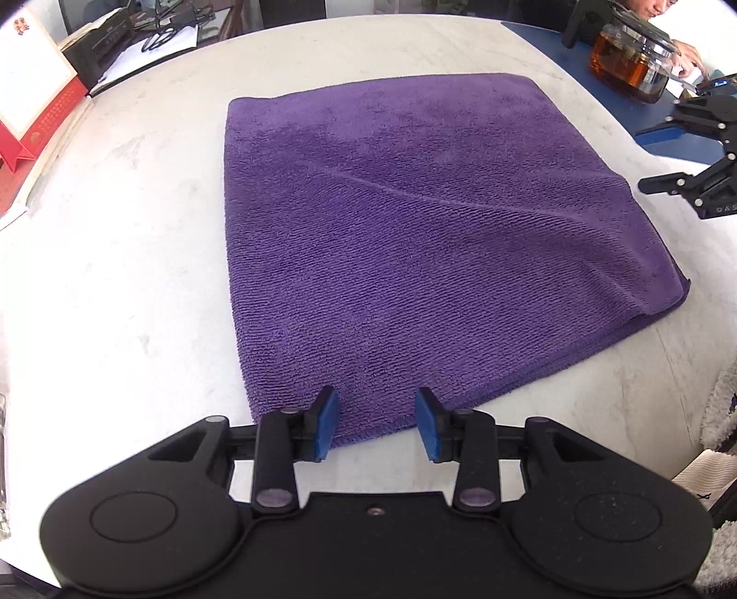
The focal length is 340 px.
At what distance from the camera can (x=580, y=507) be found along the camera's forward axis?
50mm

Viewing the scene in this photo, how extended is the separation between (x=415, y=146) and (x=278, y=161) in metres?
0.098

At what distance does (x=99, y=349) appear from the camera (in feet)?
0.558

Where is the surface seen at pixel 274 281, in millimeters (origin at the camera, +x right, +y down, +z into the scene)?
(-53, -18, 172)

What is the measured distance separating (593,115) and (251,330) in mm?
404

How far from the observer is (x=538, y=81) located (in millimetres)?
303

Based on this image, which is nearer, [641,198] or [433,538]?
[433,538]

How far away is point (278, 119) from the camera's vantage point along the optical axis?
24.1 cm

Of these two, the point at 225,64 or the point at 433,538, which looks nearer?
the point at 433,538

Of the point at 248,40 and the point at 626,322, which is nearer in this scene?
the point at 626,322

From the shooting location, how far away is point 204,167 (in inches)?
9.15

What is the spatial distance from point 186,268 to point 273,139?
118 millimetres

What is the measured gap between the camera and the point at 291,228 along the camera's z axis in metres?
0.185

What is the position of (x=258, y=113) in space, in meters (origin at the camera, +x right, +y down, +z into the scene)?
(-0.103, -0.176, 0.246)

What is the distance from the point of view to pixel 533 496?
0.183ft

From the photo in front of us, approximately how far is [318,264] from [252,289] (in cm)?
3.7

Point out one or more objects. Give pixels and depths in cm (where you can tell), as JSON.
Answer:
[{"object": "purple towel", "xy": [415, 230], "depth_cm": 19.1}, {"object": "white table", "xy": [137, 277], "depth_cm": 19.1}, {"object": "red desk calendar", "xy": [32, 91]}, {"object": "fluffy sleeve", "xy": [724, 406]}, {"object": "blue mat", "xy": [595, 91], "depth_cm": 31.0}, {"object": "black box", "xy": [100, 50]}]

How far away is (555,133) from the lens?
0.808ft
